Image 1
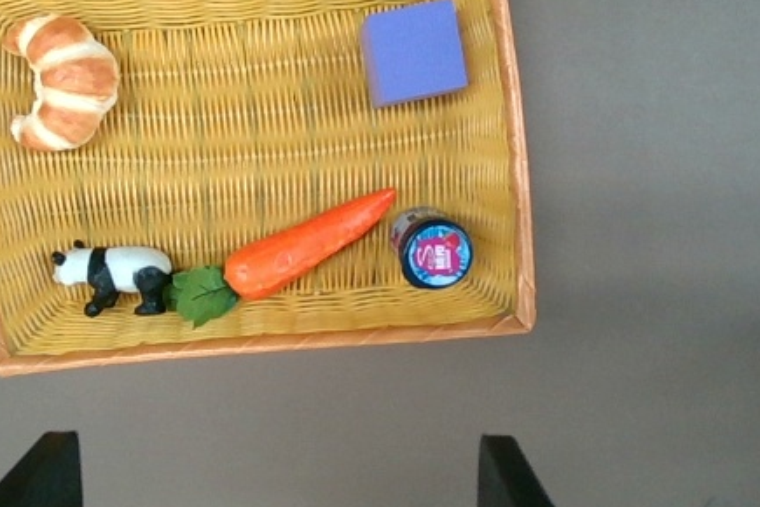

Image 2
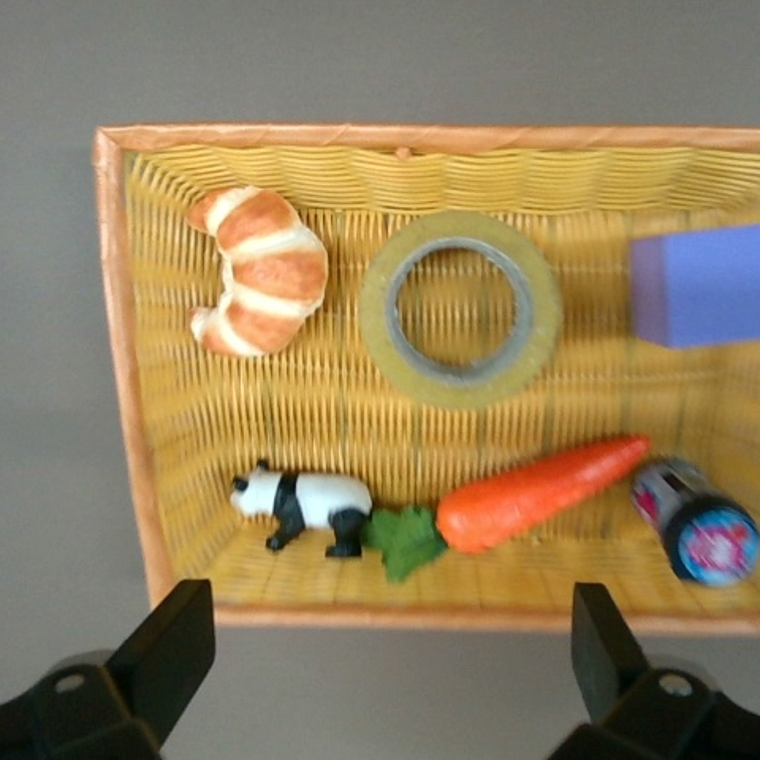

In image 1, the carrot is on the left.
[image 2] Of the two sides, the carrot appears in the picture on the right.
